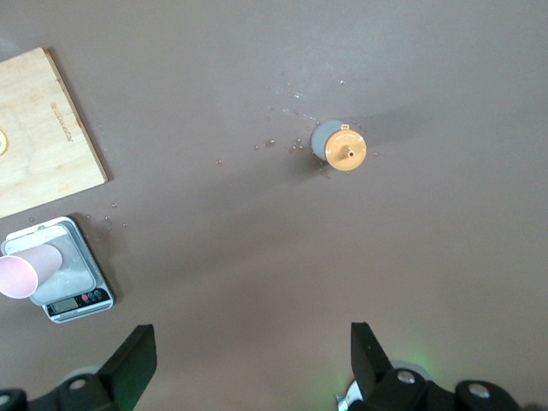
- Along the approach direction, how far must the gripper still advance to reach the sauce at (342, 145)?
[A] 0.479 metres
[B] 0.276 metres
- B
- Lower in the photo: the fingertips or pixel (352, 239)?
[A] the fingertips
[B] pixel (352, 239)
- A
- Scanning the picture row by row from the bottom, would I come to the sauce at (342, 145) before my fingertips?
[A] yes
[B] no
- B
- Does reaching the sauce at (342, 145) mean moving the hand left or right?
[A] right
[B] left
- A
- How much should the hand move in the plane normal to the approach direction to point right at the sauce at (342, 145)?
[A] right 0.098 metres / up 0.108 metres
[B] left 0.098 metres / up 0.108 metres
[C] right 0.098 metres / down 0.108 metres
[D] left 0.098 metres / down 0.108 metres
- A
